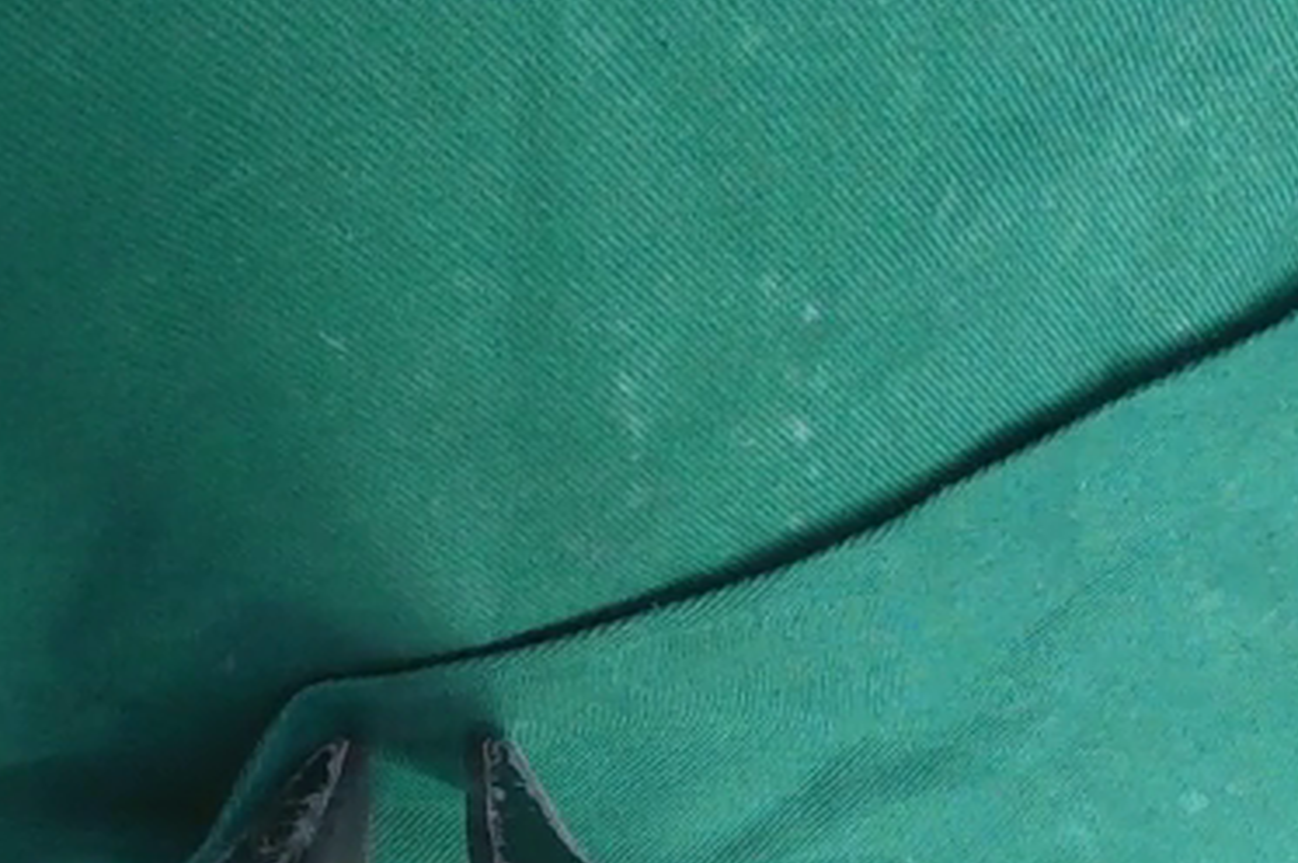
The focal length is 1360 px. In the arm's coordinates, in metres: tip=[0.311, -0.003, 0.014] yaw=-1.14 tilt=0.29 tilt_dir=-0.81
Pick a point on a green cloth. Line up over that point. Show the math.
Green cloth: at (81, 224)
Going straight down, the gripper lands at: (421, 753)
Offset right in the picture: about -0.023 m
Offset up in the picture: about 0.069 m
Picture right, in the arm's axes = (cos(yaw), sin(yaw)) = (cos(-1.14), sin(-1.14)) = (0.418, -0.909)
Picture up, in the arm's axes = (-sin(yaw), cos(yaw)) = (0.909, 0.418)
Move = offset right * picture right + offset up * picture up = -0.023 * (0.418, -0.909) + 0.069 * (0.909, 0.418) = (0.053, 0.050) m
Target = tip + move = (0.311, -0.003) + (0.053, 0.050) = (0.364, 0.047) m
Length of the move = sqrt(0.053^2 + 0.050^2) = 0.073 m
Lined up to begin with (within 0.02 m)? 0.073 >= 0.02, so no
